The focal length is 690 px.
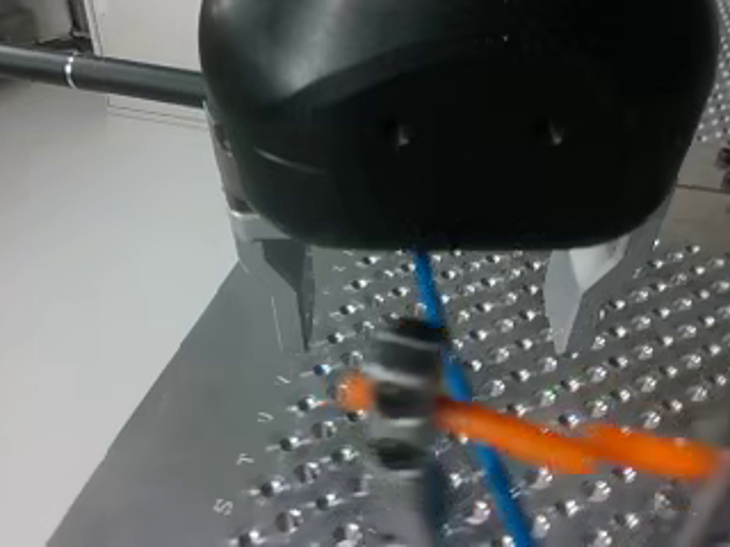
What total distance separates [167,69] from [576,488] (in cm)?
48.7

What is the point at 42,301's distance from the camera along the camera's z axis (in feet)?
4.508

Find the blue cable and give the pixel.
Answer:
(434,308)

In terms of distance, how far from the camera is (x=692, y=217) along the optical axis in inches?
15.27

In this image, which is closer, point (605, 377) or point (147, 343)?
point (605, 377)

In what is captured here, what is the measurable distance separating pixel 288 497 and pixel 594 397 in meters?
0.128

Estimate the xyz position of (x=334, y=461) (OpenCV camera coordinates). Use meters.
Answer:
(-0.011, 0.068, 0.250)

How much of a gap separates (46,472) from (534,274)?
0.971 metres

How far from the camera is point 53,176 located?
1733 mm

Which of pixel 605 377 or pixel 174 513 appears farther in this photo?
pixel 605 377

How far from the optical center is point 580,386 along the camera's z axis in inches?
11.13

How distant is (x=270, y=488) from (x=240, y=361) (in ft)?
0.212

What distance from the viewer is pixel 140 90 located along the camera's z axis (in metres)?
0.592

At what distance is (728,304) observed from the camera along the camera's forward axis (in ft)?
1.077

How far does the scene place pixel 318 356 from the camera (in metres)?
0.292

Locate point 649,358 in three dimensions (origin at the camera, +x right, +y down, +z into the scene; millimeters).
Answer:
(122, 37, 296)

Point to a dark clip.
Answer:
(404,365)

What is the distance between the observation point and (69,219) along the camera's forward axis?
1.591 metres

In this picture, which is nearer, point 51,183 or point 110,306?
point 110,306
